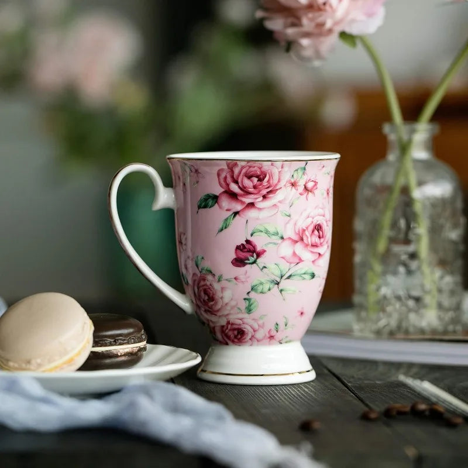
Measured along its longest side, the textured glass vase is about 12.4 cm.
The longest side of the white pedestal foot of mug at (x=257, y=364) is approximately 5.7 cm.
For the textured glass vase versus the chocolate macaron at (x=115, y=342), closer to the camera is the chocolate macaron.
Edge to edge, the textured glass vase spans 6.3 cm.
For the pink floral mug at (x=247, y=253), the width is 9.6 cm.
